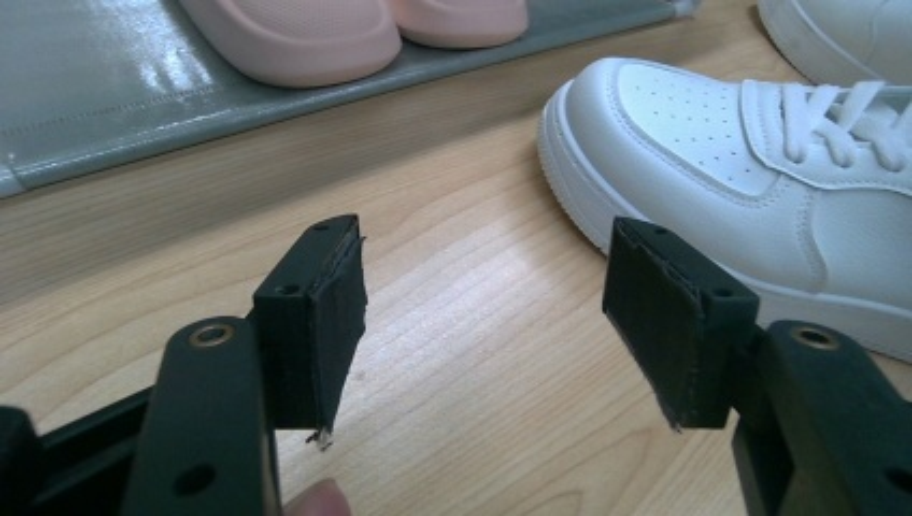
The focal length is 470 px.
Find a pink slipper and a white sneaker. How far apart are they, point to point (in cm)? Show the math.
Pink slipper: pixel (300, 44), depth: about 20.0 cm
White sneaker: pixel (762, 166), depth: about 18.6 cm
Difference in the image plane: about 19.8 cm
Depth difference = 20.0 - 18.6 = 1.4 cm
Straight-line distance = sqrt(difference in the image plane^2 + depth difference^2) = sqrt(19.8^2 + 1.4^2) = 19.8 cm
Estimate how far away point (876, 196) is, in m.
0.18
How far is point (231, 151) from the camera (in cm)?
20.0
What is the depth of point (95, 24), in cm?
21.6
